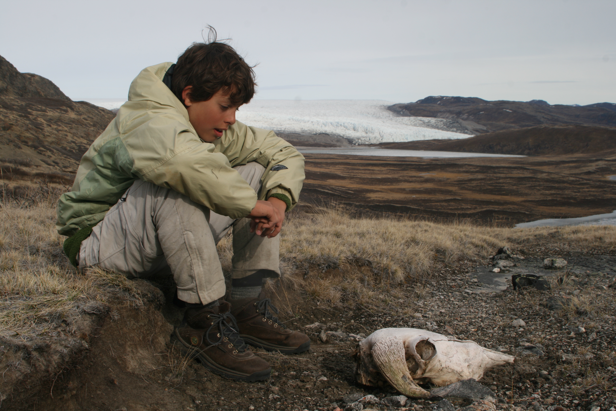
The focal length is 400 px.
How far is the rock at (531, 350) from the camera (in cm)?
211.9
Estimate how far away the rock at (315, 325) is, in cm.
251.2
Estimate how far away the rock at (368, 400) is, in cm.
157.4
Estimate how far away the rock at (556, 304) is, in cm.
277.0
